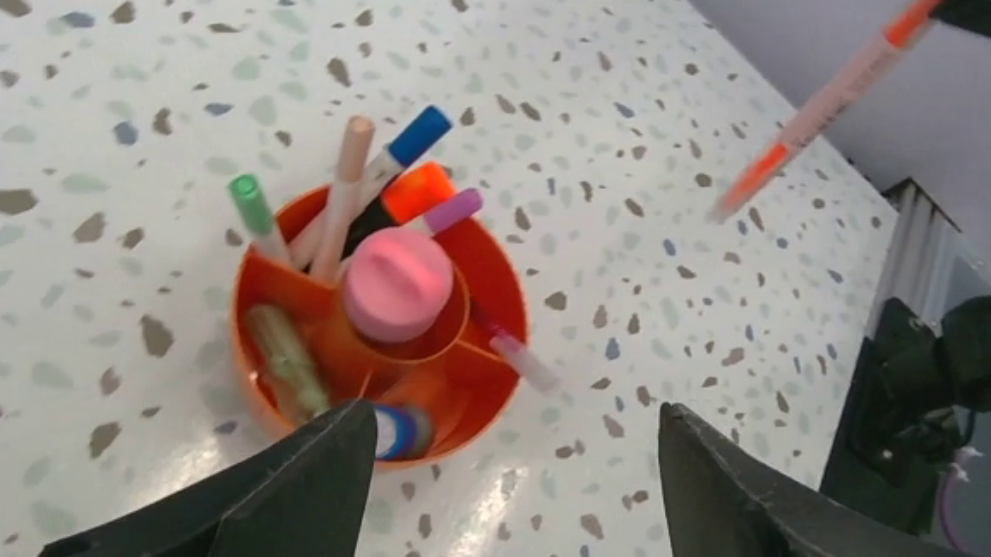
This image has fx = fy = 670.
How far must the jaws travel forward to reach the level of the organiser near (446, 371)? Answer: 14.8 cm
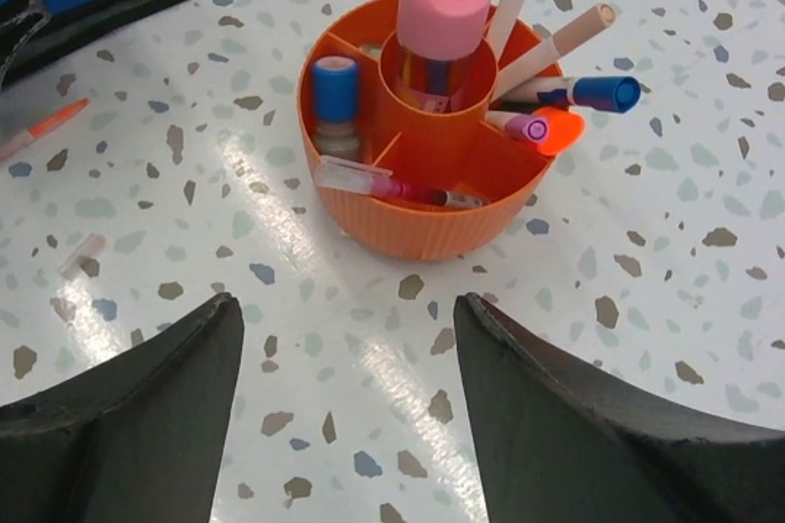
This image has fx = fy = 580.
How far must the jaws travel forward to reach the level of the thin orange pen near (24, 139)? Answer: 22.8 cm
